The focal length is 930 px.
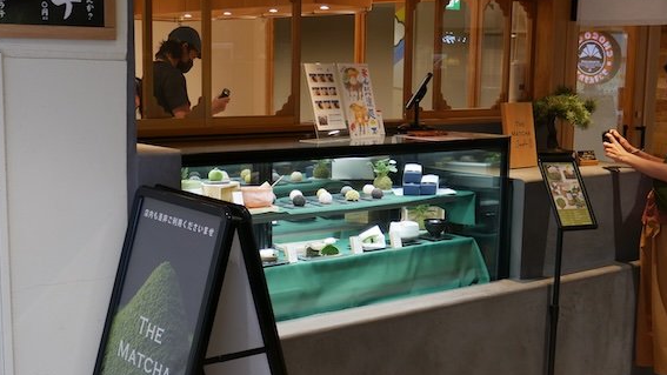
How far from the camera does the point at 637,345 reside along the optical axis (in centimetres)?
486

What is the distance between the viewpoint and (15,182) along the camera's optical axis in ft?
9.58

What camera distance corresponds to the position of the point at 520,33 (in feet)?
19.3

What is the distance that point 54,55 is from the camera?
116 inches

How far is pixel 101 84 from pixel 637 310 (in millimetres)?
3143

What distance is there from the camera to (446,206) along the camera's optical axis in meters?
4.35

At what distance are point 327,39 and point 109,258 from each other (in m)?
3.05

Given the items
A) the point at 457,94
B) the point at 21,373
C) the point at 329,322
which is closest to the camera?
the point at 21,373

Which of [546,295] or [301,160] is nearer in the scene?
[301,160]

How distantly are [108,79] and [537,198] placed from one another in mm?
2202

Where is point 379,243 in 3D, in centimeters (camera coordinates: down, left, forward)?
(25, -20, 407)

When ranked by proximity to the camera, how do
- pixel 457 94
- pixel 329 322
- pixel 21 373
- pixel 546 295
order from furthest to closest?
pixel 457 94, pixel 546 295, pixel 329 322, pixel 21 373

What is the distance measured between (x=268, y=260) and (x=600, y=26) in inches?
134

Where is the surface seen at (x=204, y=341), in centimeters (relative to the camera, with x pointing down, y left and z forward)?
(43, 36, 259)

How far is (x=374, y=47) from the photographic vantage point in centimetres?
581

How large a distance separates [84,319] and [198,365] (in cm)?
67

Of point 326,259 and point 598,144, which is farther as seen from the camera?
point 598,144

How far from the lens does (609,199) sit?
4.79m

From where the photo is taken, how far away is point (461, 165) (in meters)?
4.31

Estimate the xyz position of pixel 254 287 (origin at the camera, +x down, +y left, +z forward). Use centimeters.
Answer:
(29, 23, 271)

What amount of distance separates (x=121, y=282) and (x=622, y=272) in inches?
111

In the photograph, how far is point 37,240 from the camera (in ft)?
9.76

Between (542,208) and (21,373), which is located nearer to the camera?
(21,373)
